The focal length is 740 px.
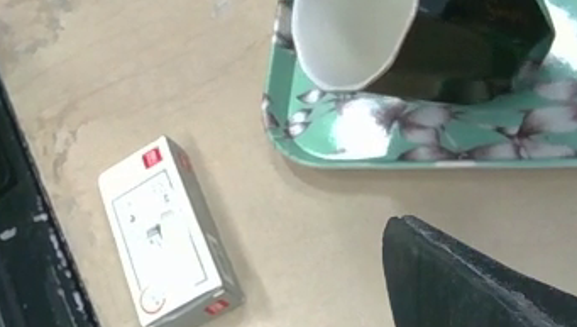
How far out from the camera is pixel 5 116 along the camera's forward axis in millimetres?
555

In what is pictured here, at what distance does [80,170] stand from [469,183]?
264 mm

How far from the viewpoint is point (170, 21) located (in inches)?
21.19

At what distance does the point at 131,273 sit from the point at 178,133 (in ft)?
0.371

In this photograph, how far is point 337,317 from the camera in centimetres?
40.7

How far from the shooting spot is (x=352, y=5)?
1.138 feet

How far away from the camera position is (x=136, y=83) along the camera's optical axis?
0.526 meters

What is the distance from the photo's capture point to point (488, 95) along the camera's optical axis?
398 mm

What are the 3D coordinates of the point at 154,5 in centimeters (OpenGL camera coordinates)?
(-10.3, 12.0, -55.1)

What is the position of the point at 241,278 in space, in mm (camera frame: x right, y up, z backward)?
(-29, -68, -435)

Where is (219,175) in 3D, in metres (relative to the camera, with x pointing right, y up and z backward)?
(-0.046, -0.007, -0.470)

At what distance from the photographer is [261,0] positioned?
0.515 meters

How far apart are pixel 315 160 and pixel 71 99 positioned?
0.213 meters

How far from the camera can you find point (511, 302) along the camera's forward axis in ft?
0.336

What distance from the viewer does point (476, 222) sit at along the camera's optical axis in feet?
1.321
